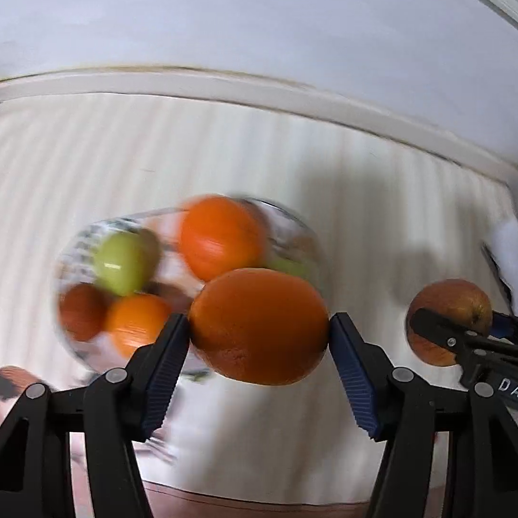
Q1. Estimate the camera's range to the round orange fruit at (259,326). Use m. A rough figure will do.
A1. That's 0.10 metres.

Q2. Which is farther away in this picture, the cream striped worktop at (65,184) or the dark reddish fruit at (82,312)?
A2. The cream striped worktop is further.

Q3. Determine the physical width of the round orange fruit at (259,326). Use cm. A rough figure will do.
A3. About 6 centimetres across.

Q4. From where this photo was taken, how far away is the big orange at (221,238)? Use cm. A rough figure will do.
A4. Depth: 23 centimetres.

